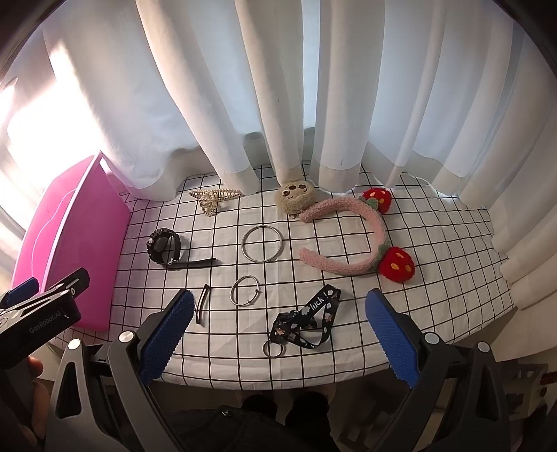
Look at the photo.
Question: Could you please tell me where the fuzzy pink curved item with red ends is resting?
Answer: It is resting on the table.

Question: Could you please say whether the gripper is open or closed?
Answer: It is open

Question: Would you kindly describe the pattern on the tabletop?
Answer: Black grid lines on white

Question: What is the depth value of the black lanyard at column 306, row 322, in centimetres? Digits only.
Answer: 27.5

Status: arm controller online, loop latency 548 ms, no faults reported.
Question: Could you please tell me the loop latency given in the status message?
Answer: The loop latency is 548 ms.

Question: How much more depth does the spot at column 165, row 245 have than the checked tablecloth at column 435, row 295, in centimetres? Digits only.
Answer: 7.3

